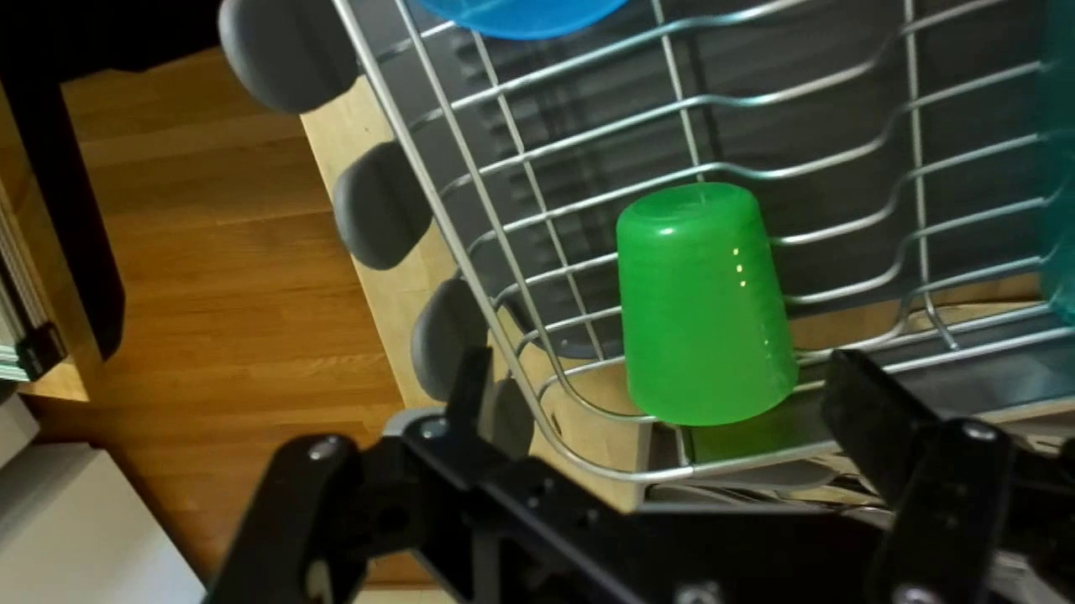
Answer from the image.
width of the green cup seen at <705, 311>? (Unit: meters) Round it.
approx. 0.07 m
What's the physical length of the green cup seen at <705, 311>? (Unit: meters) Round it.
approx. 0.10 m
